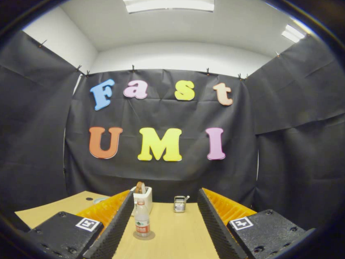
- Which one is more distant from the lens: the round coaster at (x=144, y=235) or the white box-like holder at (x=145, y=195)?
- The white box-like holder is deeper.
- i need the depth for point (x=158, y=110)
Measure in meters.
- Roughly 1.129 m.
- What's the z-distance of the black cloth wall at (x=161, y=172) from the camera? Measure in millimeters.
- The black cloth wall at (x=161, y=172) sits about 942 mm away.
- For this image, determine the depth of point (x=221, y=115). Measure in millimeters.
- Roughly 1108 mm from the viewpoint.
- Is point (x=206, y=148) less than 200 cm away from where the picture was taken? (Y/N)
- Y
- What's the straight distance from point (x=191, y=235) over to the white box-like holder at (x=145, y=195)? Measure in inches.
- 12.9 in
